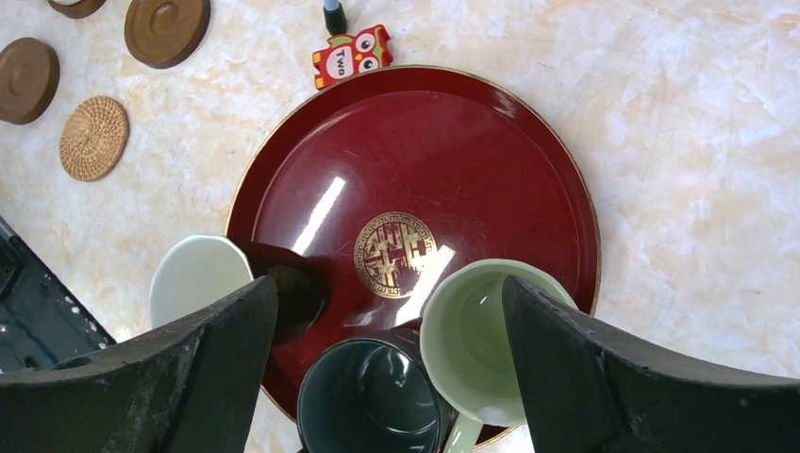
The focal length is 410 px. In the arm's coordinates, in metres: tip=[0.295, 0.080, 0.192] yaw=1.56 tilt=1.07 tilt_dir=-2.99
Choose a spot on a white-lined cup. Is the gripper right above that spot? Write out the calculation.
White-lined cup: pixel (193, 274)
Going straight down, the gripper lands at: (435, 292)
Gap right in the image ≈ -0.149 m
Gap up in the image ≈ 0.010 m
Image right, in the arm's axes = (cos(yaw), sin(yaw)) = (cos(1.56), sin(1.56)) = (0.011, 1.000)
Image up, in the arm's axes = (-sin(yaw), cos(yaw)) = (-1.000, 0.011)
Move = gap right × image right + gap up × image up = -0.149 × (0.011, 1.000) + 0.010 × (-1.000, 0.011) = (-0.012, -0.149) m
Goal = tip + move = (0.295, 0.080) + (-0.012, -0.149) = (0.283, -0.069) m
Distance to move = √((-0.012)² + (-0.149)²) = 0.149 m
Lined up (within 0.02 m)? 0.149 ≥ 0.02, so no
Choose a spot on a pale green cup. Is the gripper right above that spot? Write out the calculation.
Pale green cup: pixel (481, 330)
Going straight down, the gripper lands at: (435, 292)
Gap right in the image ≈ 0.018 m
Gap up in the image ≈ -0.026 m
Image right, in the arm's axes = (cos(yaw), sin(yaw)) = (cos(1.56), sin(1.56)) = (0.011, 1.000)
Image up, in the arm's axes = (-sin(yaw), cos(yaw)) = (-1.000, 0.011)
Move = gap right × image right + gap up × image up = 0.018 × (0.011, 1.000) + (-0.026) × (-1.000, 0.011) = (0.026, 0.018) m
Goal = tip + move = (0.295, 0.080) + (0.026, 0.018) = (0.321, 0.098) m
Distance to move = √(0.026² + 0.018²) = 0.032 m
Lined up (within 0.02 m)? 0.032 ≥ 0.02, so no
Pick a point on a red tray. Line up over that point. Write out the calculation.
Red tray: pixel (425, 142)
Going straight down, the gripper lands at: (435, 292)
Gap right in the image ≈ -0.024 m
Gap up in the image ≈ 0.126 m
Image right, in the arm's axes = (cos(yaw), sin(yaw)) = (cos(1.56), sin(1.56)) = (0.011, 1.000)
Image up, in the arm's axes = (-sin(yaw), cos(yaw)) = (-1.000, 0.011)
Move = gap right × image right + gap up × image up = -0.024 × (0.011, 1.000) + 0.126 × (-1.000, 0.011) = (-0.126, -0.023) m
Goal = tip + move = (0.295, 0.080) + (-0.126, -0.023) = (0.169, 0.057) m
Distance to move = √((-0.126)² + (-0.023)²) = 0.128 m
Lined up before moving (within 0.02 m)? 0.128 ≥ 0.02, so no
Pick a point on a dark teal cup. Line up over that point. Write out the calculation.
Dark teal cup: pixel (373, 397)
Going straight down, the gripper lands at: (435, 292)
Gap right in the image ≈ -0.066 m
Gap up in the image ≈ -0.079 m
Image right, in the arm's axes = (cos(yaw), sin(yaw)) = (cos(1.56), sin(1.56)) = (0.011, 1.000)
Image up, in the arm's axes = (-sin(yaw), cos(yaw)) = (-1.000, 0.011)
Move = gap right × image right + gap up × image up = -0.066 × (0.011, 1.000) + (-0.079) × (-1.000, 0.011) = (0.078, -0.067) m
Goal = tip + move = (0.295, 0.080) + (0.078, -0.067) = (0.373, 0.013) m
Distance to move = √(0.078² + (-0.067)²) = 0.103 m
Lined up before moving (within 0.02 m)? 0.103 ≥ 0.02, so no
